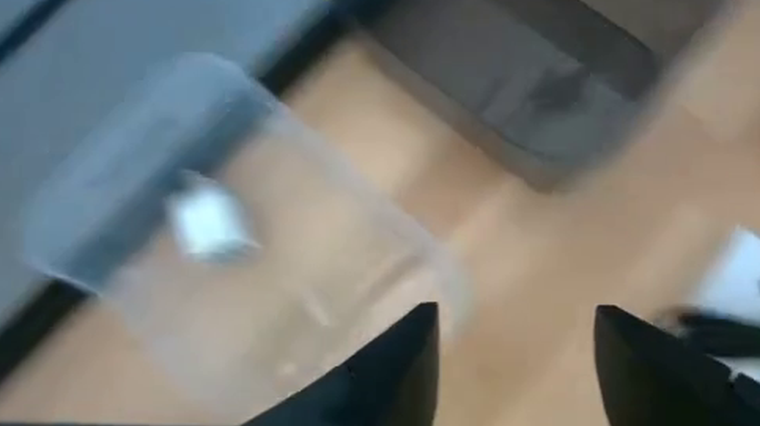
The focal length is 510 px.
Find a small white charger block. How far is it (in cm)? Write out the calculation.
Position in the image: (211, 231)
Opposite edges: (192, 174), (223, 262)
Size in pixels = √((223 - 192)² + (262 - 174)²) = 93 px
True size ≈ 5.4 cm
Depth = focal length · true size / size in pixels = 510 · 5.4 / 93 = 29.6 cm
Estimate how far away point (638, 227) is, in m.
0.310
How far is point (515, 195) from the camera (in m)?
0.318
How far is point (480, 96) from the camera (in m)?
0.327
